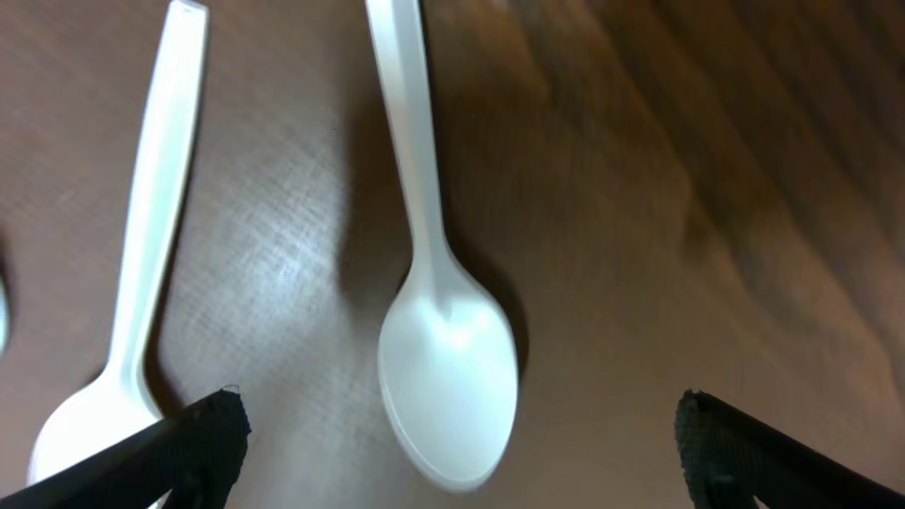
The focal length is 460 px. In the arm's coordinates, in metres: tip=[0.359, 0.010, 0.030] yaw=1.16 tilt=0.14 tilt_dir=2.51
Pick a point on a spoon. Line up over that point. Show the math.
Spoon: pixel (447, 362)
Where the gripper would land: (448, 343)
Offset right in the picture: about 0.001 m
Offset up in the picture: about -0.006 m
Picture right, in the arm's axes = (cos(yaw), sin(yaw)) = (cos(1.16), sin(1.16)) = (0.399, 0.917)
Picture up, in the arm's axes = (-sin(yaw), cos(yaw)) = (-0.917, 0.399)
Move = offset right * picture right + offset up * picture up = 0.001 * (0.399, 0.917) + (-0.006) * (-0.917, 0.399) = (0.006, -0.001) m
Target = tip + move = (0.359, 0.010) + (0.006, -0.001) = (0.365, 0.009) m
Length of the move = sqrt(0.006^2 + (-0.001)^2) = 0.006 m
Lined up before the move (within 0.02 m)? 0.006 < 0.02, so yes
